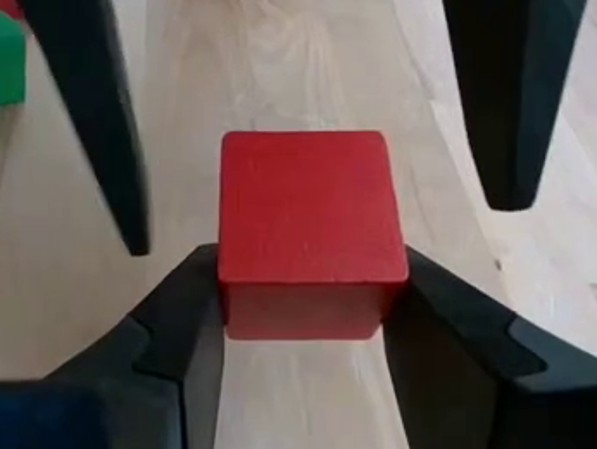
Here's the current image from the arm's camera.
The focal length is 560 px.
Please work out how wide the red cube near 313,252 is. 1.2 inches
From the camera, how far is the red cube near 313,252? 3.6 inches
